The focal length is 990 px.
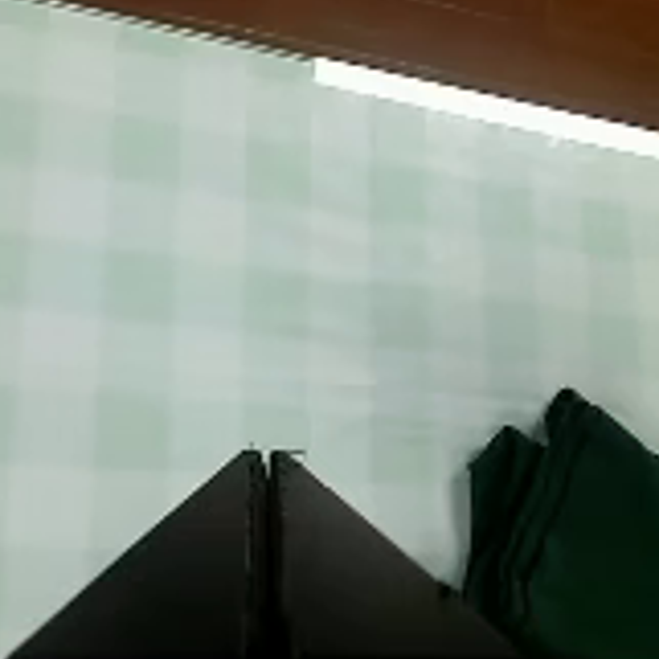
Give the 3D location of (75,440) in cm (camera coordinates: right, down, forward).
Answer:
(-12.6, 5.5, 48.5)

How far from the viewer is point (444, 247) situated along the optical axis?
0.61 meters

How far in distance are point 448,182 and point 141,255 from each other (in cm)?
20.6

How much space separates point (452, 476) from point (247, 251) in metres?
0.17

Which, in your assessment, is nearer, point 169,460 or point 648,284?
point 169,460

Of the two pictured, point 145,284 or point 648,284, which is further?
point 648,284

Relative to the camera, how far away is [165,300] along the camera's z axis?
0.52m

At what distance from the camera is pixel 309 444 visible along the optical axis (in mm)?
537

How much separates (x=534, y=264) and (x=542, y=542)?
0.575ft

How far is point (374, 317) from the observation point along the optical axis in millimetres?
574

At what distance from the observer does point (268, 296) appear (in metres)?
0.55

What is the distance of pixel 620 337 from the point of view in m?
0.65

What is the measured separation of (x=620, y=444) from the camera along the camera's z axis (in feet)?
1.93

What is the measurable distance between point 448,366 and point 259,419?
0.411ft

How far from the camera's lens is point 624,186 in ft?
2.23

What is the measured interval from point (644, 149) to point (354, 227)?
242 mm

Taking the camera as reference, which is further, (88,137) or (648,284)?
(648,284)

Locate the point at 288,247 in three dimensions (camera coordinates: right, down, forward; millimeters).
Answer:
(-23, -47, 561)

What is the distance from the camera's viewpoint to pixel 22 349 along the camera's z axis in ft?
1.59

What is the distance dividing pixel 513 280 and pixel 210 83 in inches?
8.74

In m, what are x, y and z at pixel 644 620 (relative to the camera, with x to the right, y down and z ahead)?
(0.181, 0.168, 0.574)
